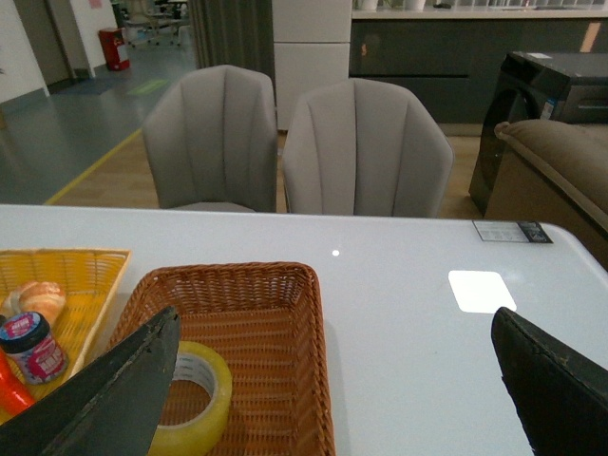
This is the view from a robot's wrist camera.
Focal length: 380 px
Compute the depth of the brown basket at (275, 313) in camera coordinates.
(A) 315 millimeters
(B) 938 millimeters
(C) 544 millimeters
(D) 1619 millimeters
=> (C)
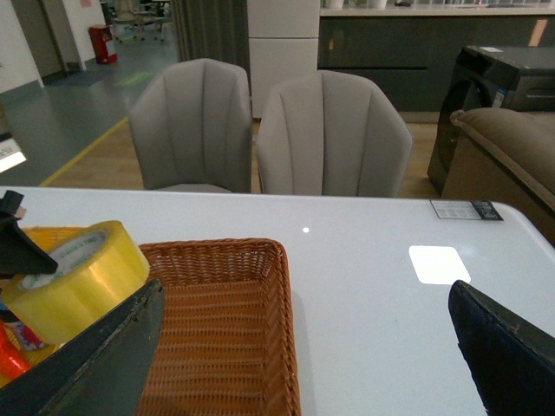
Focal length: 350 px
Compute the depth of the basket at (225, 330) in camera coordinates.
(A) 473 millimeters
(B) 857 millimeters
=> (A)
